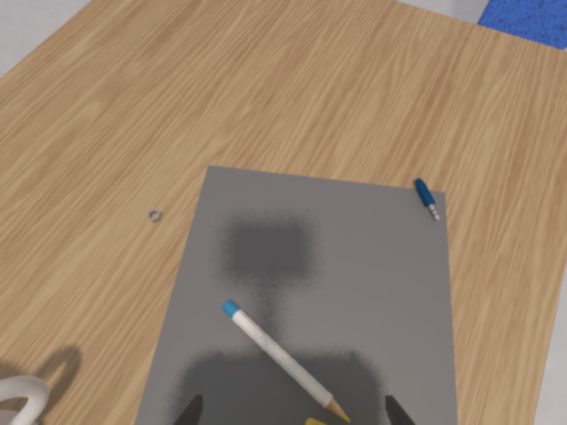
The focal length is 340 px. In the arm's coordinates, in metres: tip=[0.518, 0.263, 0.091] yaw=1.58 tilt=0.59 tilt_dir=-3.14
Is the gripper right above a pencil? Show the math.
Pencil: at (282, 359)
Spot straight below the gripper: (293, 392)
Error right in the picture ≈ -0.007 m
Error up in the picture ≈ 0.020 m
Picture right, in the arm's axes = (cos(yaw), sin(yaw)) = (cos(1.58), sin(1.58)) = (-0.009, 1.000)
Picture up, in the arm's axes = (-sin(yaw), cos(yaw)) = (-1.000, -0.009)
Move = error right · picture right + error up · picture up = -0.007 · (-0.009, 1.000) + 0.020 · (-1.000, -0.009) = (-0.020, -0.007) m
Target = tip + move = (0.518, 0.263) + (-0.020, -0.007) = (0.498, 0.256) m
Length of the move = √((-0.020)² + (-0.007)²) = 0.021 m
Lined up (within 0.02 m)? 0.021 ≥ 0.02, so no
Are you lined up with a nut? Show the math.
Nut: at (156, 218)
Spot straight below the gripper: (293, 392)
Error right in the picture ≈ -0.108 m
Error up in the picture ≈ 0.125 m
Picture right, in the arm's axes = (cos(yaw), sin(yaw)) = (cos(1.58), sin(1.58)) = (-0.009, 1.000)
Picture up, in the arm's axes = (-sin(yaw), cos(yaw)) = (-1.000, -0.009)
Move = error right · picture right + error up · picture up = -0.108 · (-0.009, 1.000) + 0.125 · (-1.000, -0.009) = (-0.124, -0.109) m
Target = tip + move = (0.518, 0.263) + (-0.124, -0.109) = (0.394, 0.154) m
Length of the move = √((-0.124)² + (-0.109)²) = 0.165 m
Lined up (within 0.02 m)? 0.165 ≥ 0.02, so no
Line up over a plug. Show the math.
Plug: at (425, 196)
Spot straight below the gripper: (293, 392)
Error right in the picture ≈ 0.108 m
Error up in the picture ≈ 0.140 m
Picture right, in the arm's axes = (cos(yaw), sin(yaw)) = (cos(1.58), sin(1.58)) = (-0.009, 1.000)
Picture up, in the arm's axes = (-sin(yaw), cos(yaw)) = (-1.000, -0.009)
Move = error right · picture right + error up · picture up = 0.108 · (-0.009, 1.000) + 0.140 · (-1.000, -0.009) = (-0.141, 0.107) m
Target = tip + move = (0.518, 0.263) + (-0.141, 0.107) = (0.377, 0.370) m
Length of the move = √((-0.141)² + 0.107²) = 0.177 m
Lined up to begin with (within 0.02 m)? 0.177 ≥ 0.02, so no
